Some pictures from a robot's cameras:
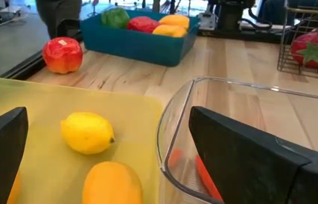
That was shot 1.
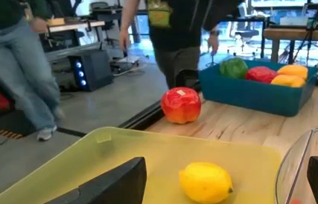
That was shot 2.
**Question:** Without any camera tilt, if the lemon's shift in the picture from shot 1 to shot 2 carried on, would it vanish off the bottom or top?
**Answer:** bottom

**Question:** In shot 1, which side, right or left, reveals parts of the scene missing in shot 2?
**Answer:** right

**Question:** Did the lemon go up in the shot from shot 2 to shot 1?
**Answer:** yes

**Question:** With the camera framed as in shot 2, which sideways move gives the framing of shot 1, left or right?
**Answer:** right

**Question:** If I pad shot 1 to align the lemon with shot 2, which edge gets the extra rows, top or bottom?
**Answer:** top

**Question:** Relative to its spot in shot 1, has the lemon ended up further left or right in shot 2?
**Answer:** right

